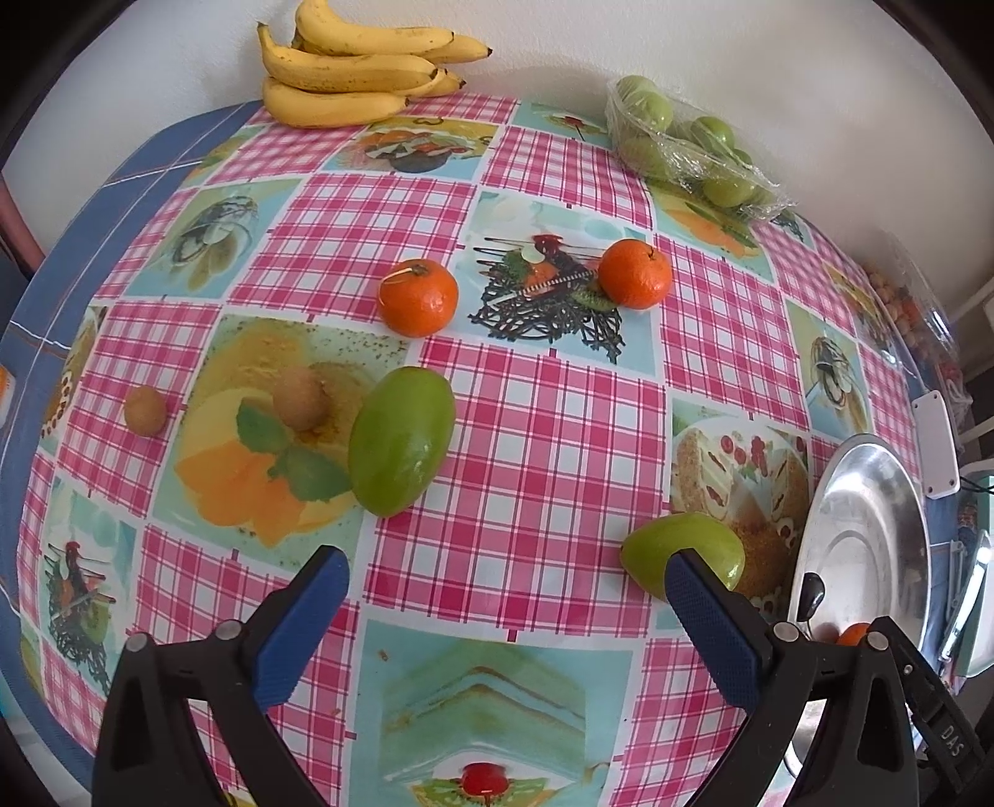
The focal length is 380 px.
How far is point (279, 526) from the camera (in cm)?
13.9
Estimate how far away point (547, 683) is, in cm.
13.4
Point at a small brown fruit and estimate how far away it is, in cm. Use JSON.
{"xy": [302, 405], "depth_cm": 13.7}
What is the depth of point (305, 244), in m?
0.185
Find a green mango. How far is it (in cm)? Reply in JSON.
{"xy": [405, 421], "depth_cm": 12.9}
